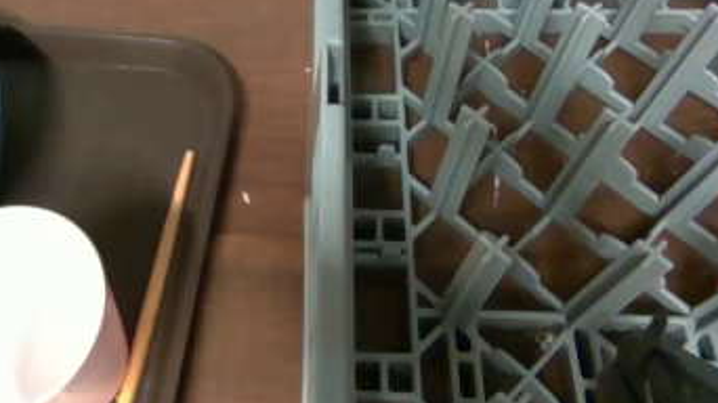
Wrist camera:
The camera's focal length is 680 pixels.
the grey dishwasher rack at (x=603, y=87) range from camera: 14.4 inches
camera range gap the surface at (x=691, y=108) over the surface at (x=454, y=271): 2.1 inches
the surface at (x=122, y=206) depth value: 13.1 inches
